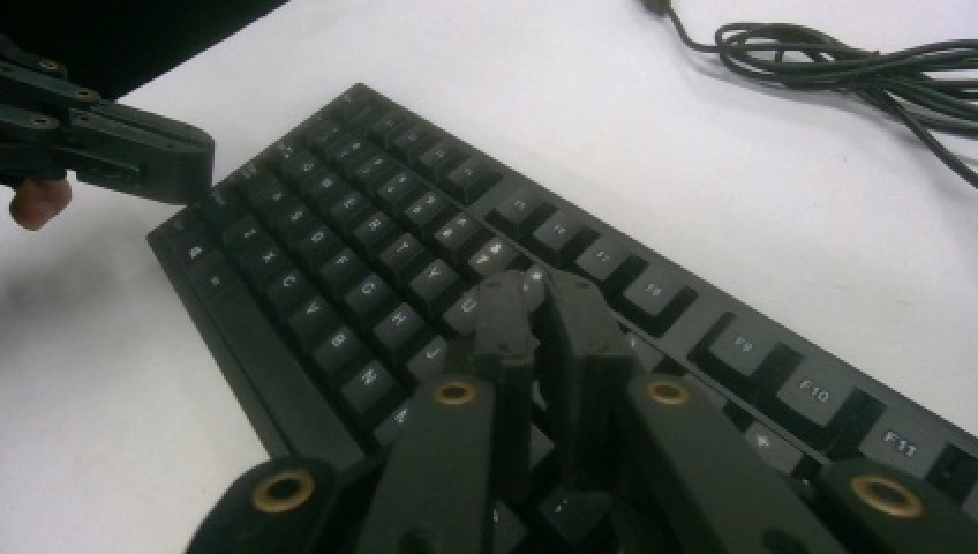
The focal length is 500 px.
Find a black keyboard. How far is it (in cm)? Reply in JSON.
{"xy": [328, 259], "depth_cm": 18.7}
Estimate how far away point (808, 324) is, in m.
0.155
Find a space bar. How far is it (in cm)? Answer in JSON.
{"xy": [307, 421], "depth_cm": 15.1}
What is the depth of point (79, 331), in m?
0.222
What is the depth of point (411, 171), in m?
0.209
